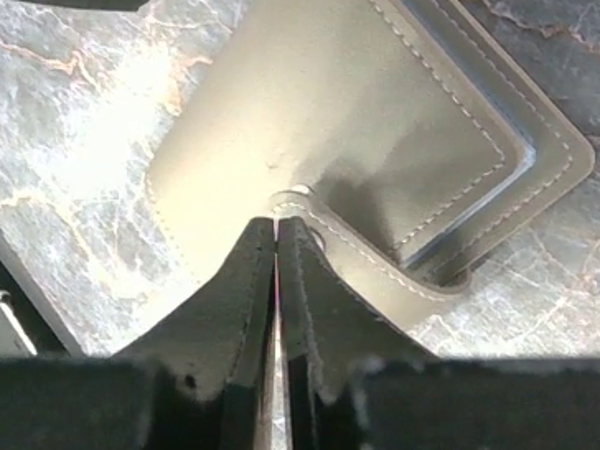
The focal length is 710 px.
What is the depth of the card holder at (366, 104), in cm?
16.7
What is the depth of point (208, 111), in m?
0.184
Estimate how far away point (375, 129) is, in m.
0.152
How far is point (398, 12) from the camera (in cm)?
14.5
